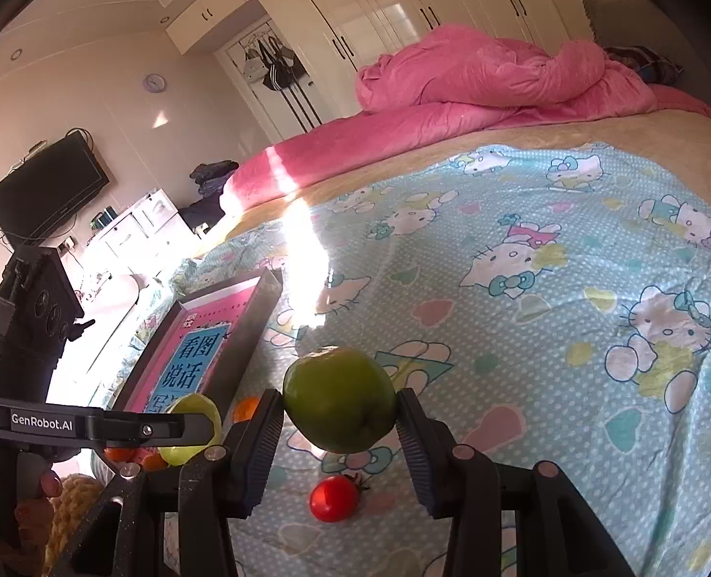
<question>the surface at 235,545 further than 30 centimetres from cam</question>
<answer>no</answer>
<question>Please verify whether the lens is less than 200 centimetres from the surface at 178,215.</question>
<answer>yes</answer>
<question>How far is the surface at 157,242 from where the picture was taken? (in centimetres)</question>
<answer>I'd estimate 139.6 centimetres.</answer>
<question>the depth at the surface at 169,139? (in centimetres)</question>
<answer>187.5 centimetres.</answer>
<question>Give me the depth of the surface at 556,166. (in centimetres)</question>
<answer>It's roughly 33.6 centimetres from the lens.</answer>
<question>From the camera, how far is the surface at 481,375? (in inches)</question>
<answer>Estimated at 7.0 inches.</answer>
